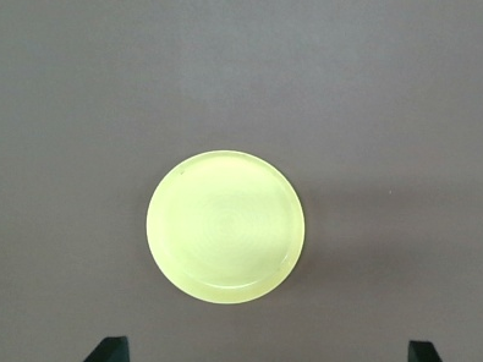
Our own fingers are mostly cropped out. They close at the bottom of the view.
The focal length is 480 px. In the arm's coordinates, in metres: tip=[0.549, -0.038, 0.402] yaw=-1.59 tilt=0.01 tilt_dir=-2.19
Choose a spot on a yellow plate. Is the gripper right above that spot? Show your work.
Yellow plate: at (225, 224)
Spot straight below the gripper: (288, 187)
Gap right in the picture ≈ -0.077 m
Gap up in the picture ≈ -0.045 m
Picture right, in the arm's axes = (cos(yaw), sin(yaw)) = (cos(-1.59), sin(-1.59)) = (-0.019, -1.000)
Picture up, in the arm's axes = (-sin(yaw), cos(yaw)) = (1.000, -0.019)
Move = gap right * picture right + gap up * picture up = -0.077 * (-0.019, -1.000) + (-0.045) * (1.000, -0.019) = (-0.044, 0.078) m
New position = tip + move = (0.549, -0.038) + (-0.044, 0.078) = (0.505, 0.040) m
Distance to move = sqrt((-0.044)^2 + 0.078^2) = 0.090 m
Lined up (within 0.02 m)? 0.090 >= 0.02, so no
